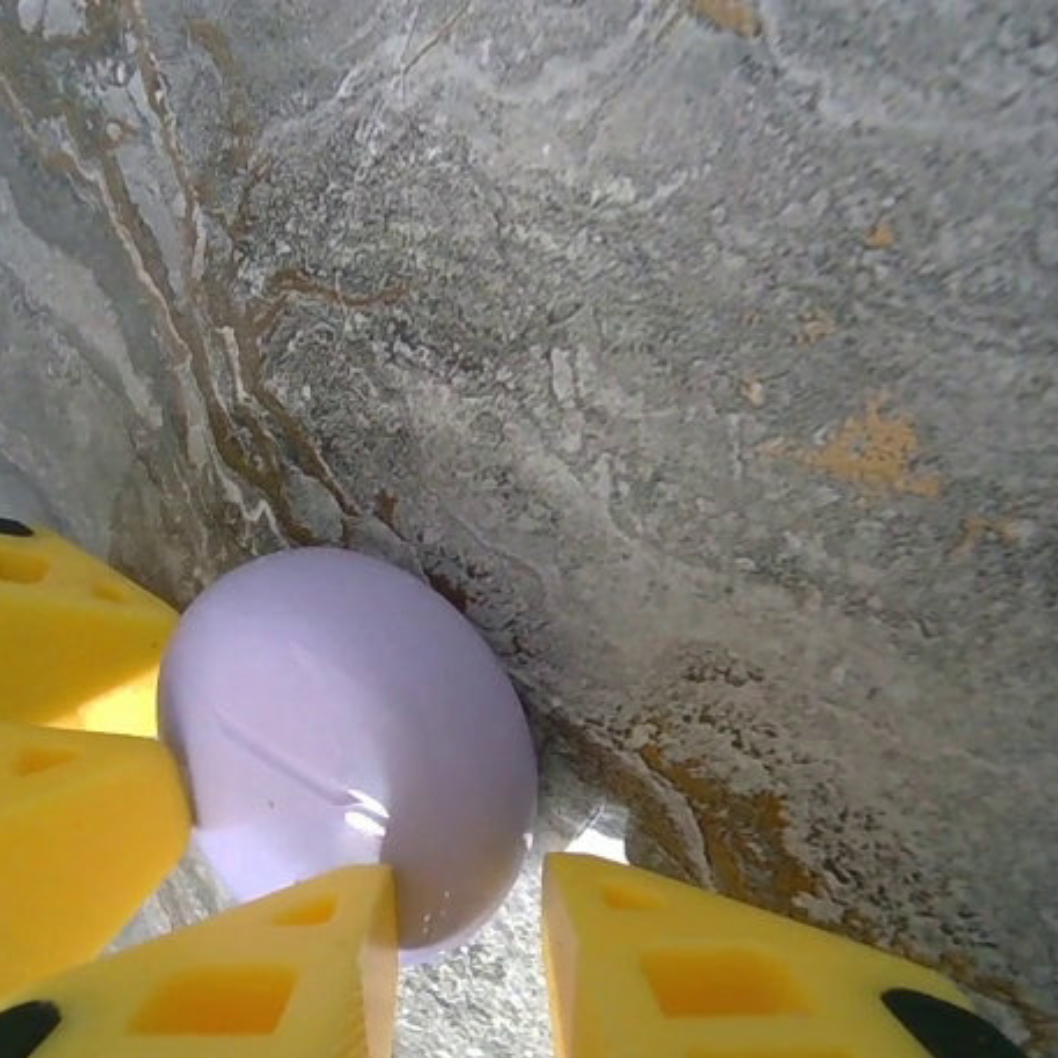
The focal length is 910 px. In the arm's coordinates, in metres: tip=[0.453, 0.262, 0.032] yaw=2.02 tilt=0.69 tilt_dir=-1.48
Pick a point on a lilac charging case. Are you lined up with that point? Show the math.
Lilac charging case: pixel (341, 716)
Spot straight below the gripper: (469, 898)
Error right in the image ≈ -0.011 m
Error up in the image ≈ 0.020 m
Image right, in the arm's axes = (cos(yaw), sin(yaw)) = (cos(2.02), sin(2.02)) = (-0.434, 0.901)
Image up, in the arm's axes = (-sin(yaw), cos(yaw)) = (-0.901, -0.434)
Move = error right × image right + error up × image up = -0.011 × (-0.434, 0.901) + 0.020 × (-0.901, -0.434) = (-0.013, -0.019) m
Target = tip + move = (0.453, 0.262) + (-0.013, -0.019) = (0.440, 0.243) m
Distance to move = √((-0.013)² + (-0.019)²) = 0.023 m
Lined up (within 0.02 m)? 0.023 ≥ 0.02, so no
